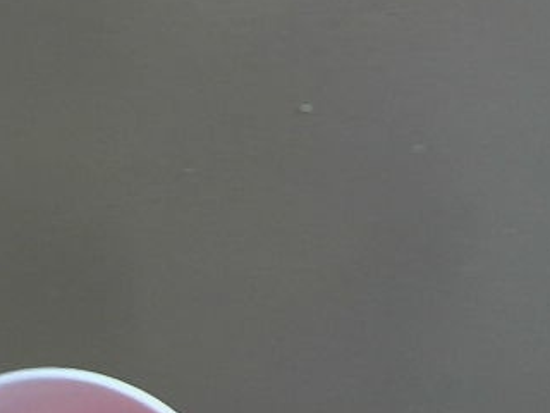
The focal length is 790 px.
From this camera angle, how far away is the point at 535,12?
0.953 feet

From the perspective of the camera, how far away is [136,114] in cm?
28.1

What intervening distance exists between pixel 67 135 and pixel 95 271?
0.163 feet

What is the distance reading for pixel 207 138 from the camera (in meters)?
0.282

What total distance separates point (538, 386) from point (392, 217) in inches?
2.82

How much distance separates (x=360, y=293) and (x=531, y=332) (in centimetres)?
5.8

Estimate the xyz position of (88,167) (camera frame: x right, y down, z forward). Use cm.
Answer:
(-6.7, -1.4, 27.9)

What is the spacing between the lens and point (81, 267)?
0.909 ft

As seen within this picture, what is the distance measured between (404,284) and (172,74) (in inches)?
4.29

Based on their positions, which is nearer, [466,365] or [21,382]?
[21,382]

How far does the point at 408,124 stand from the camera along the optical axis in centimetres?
28.6

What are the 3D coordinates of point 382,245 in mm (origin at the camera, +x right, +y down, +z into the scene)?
(36, 13, 283)

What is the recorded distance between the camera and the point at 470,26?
0.949 ft

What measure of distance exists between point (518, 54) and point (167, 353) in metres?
0.161

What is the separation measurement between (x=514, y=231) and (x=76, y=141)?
155 mm

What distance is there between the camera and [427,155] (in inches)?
11.23

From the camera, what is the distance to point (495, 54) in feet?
0.948

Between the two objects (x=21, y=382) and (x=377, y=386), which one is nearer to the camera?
(x=21, y=382)

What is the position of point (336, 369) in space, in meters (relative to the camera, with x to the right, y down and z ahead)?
(0.020, 0.054, 0.279)

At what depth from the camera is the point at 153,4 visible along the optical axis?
28.4 cm
